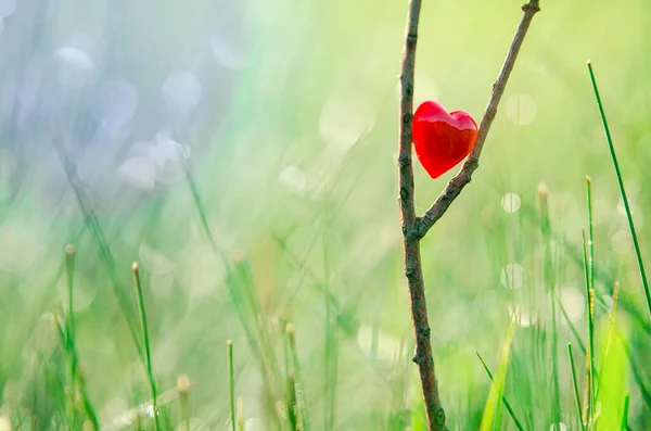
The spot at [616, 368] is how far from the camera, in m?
0.364
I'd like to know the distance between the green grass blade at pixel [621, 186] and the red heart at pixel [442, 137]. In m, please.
0.062
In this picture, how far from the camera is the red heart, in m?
0.331
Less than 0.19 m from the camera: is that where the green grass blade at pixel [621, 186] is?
no
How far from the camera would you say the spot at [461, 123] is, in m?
0.329
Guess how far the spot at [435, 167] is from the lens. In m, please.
0.336
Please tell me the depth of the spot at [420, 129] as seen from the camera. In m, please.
0.337
